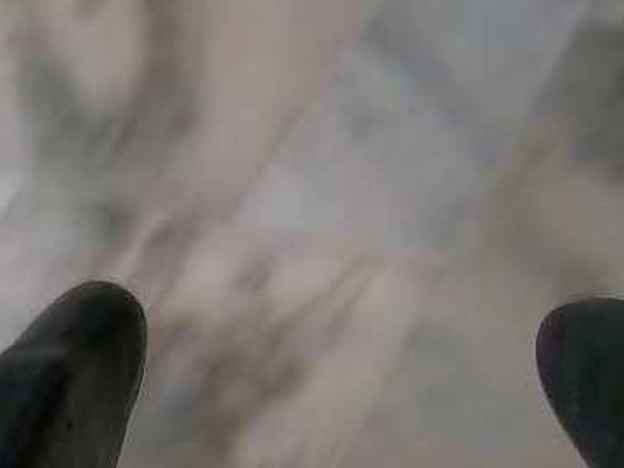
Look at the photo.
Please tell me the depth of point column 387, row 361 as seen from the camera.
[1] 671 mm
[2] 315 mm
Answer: 1
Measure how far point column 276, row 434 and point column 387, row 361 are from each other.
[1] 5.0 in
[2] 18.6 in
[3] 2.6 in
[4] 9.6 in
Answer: 1
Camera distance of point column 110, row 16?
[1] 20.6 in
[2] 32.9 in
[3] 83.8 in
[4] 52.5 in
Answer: 2
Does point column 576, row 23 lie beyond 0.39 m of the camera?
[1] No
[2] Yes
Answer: 2
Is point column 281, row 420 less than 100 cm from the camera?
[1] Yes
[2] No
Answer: 1
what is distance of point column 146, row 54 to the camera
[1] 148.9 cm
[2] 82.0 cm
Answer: 2
